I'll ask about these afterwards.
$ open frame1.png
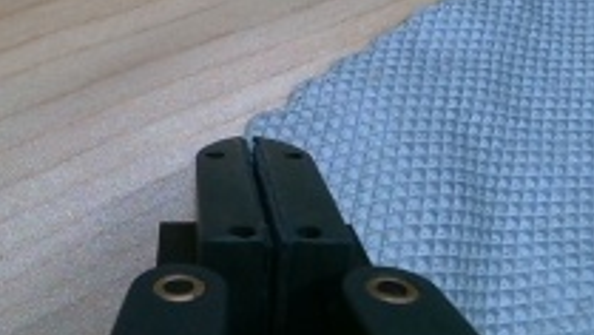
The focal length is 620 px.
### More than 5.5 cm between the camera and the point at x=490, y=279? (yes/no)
yes

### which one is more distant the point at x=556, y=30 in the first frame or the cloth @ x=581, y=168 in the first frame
point at x=556, y=30 in the first frame

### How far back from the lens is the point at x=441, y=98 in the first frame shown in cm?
14.5

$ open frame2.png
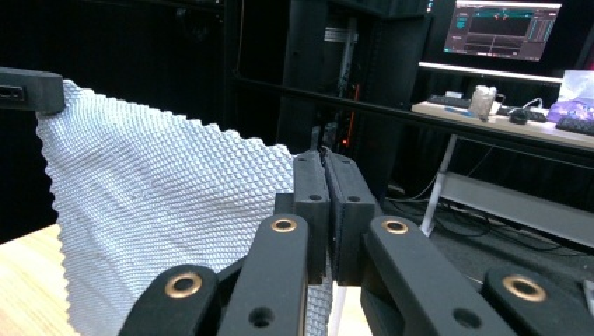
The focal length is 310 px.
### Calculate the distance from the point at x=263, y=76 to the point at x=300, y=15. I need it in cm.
34.9

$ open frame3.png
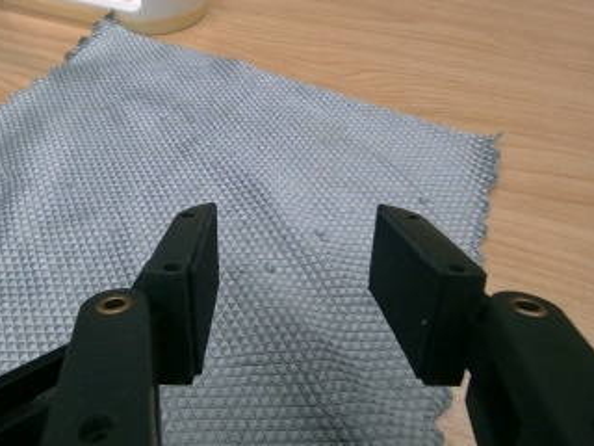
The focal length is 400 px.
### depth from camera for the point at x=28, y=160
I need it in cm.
16.5

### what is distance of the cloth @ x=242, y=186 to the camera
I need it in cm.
16.7

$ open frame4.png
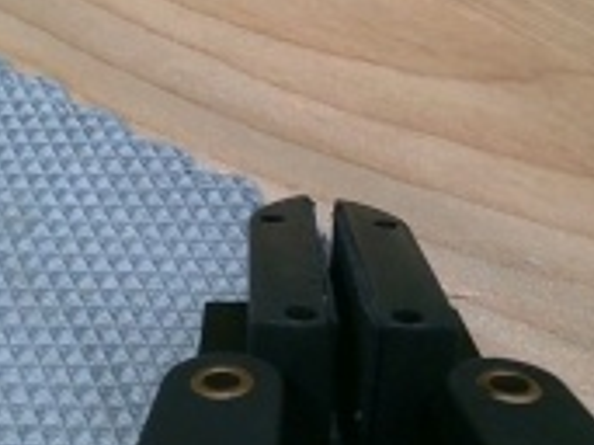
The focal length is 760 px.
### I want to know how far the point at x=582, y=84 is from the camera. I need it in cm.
13.9

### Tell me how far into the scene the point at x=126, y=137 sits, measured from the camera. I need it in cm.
12.7

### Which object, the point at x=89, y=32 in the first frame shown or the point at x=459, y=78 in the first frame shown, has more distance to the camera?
point at x=459, y=78 in the first frame shown

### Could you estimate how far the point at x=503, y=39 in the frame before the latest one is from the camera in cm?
25.5

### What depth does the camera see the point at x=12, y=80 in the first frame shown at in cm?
11.6

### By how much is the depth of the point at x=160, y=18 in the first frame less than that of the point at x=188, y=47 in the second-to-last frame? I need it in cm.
10.6

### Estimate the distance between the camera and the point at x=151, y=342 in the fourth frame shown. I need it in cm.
9.0

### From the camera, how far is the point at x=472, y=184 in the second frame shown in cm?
148.3

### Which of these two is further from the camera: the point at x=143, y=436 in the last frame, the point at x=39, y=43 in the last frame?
point at x=39, y=43 in the last frame

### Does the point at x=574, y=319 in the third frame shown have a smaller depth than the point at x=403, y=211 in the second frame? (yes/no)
yes

